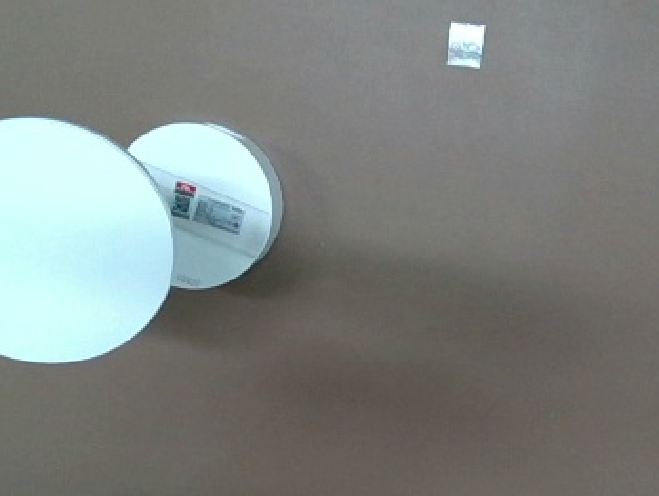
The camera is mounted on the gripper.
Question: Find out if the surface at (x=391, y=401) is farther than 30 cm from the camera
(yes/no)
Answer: Yes

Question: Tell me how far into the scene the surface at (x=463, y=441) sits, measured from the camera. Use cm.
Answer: 56.3 cm

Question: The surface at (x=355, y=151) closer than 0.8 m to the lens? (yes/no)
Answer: Yes

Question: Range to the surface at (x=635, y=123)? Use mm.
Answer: 509 mm

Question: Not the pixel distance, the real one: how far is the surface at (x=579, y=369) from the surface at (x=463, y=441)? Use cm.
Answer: 10.6 cm

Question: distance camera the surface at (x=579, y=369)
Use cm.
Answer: 54.2 cm

